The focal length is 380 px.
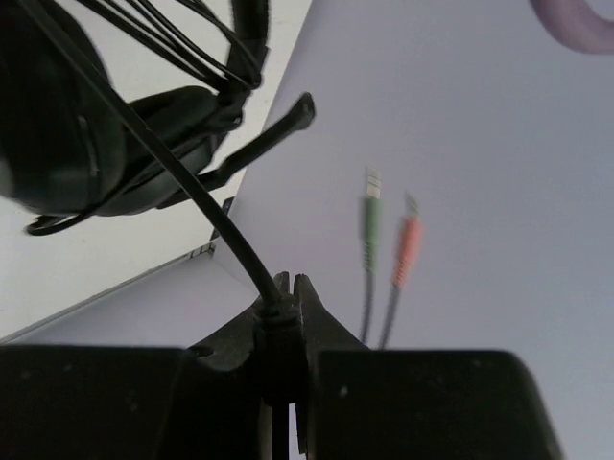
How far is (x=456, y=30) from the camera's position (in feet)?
1.73

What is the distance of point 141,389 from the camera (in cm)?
3.1

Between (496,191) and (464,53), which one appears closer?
(464,53)

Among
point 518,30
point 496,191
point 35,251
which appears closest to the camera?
point 35,251

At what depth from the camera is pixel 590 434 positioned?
61.0cm

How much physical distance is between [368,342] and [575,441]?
373 millimetres

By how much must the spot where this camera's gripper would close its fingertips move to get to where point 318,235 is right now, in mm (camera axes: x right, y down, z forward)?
(27, -17, 581)

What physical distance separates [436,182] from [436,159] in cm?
3.6

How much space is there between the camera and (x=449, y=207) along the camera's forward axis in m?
0.60

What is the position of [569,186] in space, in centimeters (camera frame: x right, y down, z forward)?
(36.8, -6.9, 52.1)

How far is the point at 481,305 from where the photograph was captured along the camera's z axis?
627mm

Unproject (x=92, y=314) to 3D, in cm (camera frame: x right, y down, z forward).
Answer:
(-36.4, 13.4, 63.1)

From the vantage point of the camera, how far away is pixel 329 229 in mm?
715

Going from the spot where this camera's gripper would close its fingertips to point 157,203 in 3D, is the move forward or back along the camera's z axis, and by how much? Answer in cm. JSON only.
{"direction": "forward", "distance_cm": 5.1}

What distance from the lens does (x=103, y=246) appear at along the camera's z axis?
534 mm

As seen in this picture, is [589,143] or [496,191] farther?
[496,191]

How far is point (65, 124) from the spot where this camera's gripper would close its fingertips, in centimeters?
11.0

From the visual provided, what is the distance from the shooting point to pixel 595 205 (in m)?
0.52

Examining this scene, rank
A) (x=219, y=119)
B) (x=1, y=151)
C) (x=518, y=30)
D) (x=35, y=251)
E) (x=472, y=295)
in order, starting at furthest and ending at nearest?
1. (x=472, y=295)
2. (x=518, y=30)
3. (x=35, y=251)
4. (x=219, y=119)
5. (x=1, y=151)

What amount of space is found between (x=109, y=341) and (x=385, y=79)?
61.4cm

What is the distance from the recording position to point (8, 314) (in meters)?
0.46

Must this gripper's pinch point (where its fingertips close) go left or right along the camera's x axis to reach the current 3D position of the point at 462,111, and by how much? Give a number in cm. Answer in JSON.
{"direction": "right", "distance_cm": 23.7}

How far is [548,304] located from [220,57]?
608 mm

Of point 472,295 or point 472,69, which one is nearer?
point 472,69

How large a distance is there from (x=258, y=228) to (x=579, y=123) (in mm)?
568

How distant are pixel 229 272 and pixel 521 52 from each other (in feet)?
2.23

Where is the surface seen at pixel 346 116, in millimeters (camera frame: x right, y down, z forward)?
(67, -202, 635)
